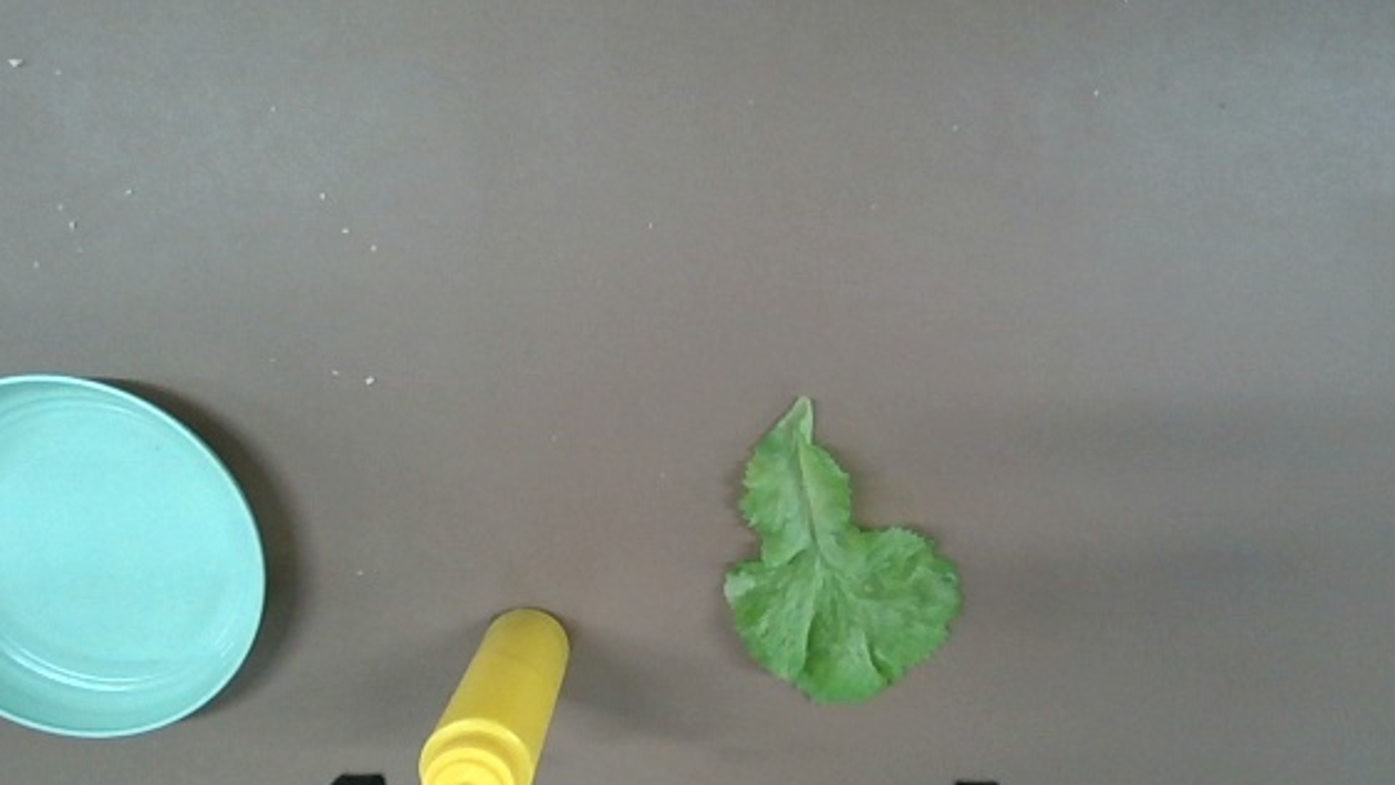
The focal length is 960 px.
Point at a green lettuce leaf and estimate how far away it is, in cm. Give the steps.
Pixel: (836, 573)
Edge pixels: (741, 483), (906, 671)
Span in pixels = √((906 − 741)² + (671 − 483)²) = 250 px
Real span ≈ 14.3 cm
Depth = focal length × real span / span in pixels = 960 × 14.3 / 250 = 54.9 cm
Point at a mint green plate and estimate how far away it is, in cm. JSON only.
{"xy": [90, 553], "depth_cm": 51.7}
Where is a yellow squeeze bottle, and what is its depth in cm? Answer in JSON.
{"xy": [504, 709], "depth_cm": 41.2}
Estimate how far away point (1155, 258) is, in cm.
50.0
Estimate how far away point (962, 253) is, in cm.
49.7
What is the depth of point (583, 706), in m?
0.549
